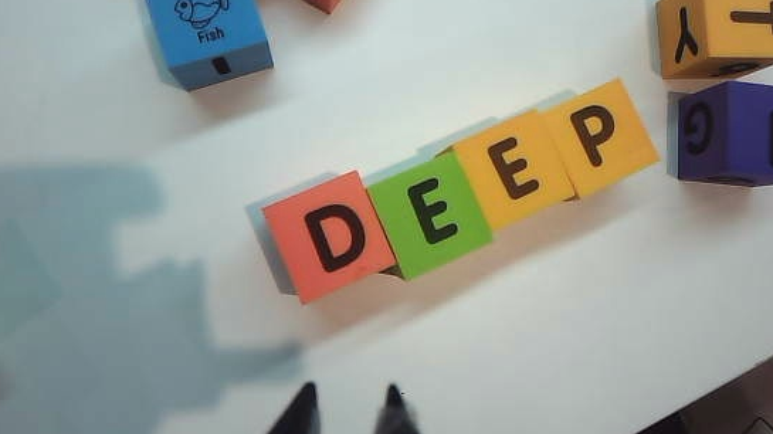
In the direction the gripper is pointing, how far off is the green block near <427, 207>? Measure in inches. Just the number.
8.0
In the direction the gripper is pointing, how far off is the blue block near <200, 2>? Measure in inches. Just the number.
9.8
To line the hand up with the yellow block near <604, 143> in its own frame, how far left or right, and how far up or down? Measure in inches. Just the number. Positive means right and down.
4.3, 3.2
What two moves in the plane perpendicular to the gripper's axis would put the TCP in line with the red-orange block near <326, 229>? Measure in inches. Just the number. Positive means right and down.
-1.4, 4.1
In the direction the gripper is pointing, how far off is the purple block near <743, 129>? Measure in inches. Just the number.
9.9
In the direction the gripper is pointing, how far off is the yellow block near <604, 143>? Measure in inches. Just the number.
9.3
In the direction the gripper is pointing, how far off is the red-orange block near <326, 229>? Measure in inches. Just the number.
7.5
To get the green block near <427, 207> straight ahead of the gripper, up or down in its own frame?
down
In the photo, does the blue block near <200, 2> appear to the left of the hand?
yes
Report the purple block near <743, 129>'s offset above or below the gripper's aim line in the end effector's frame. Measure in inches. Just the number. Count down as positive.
3.2
